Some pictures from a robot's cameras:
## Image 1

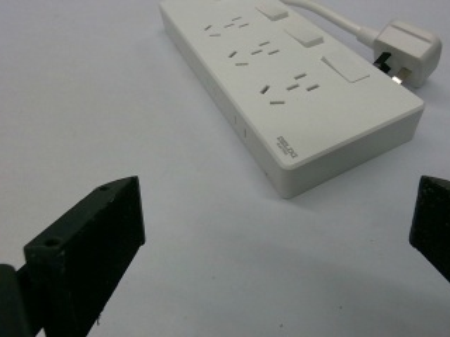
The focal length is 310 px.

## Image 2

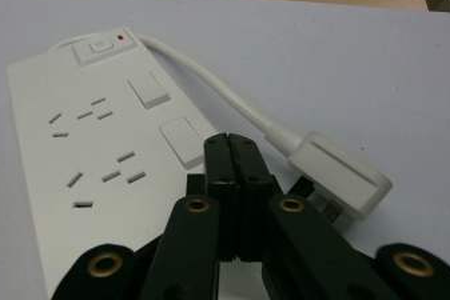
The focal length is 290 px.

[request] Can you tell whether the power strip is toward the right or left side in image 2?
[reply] Left.
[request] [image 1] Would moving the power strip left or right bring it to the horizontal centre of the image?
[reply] Left.
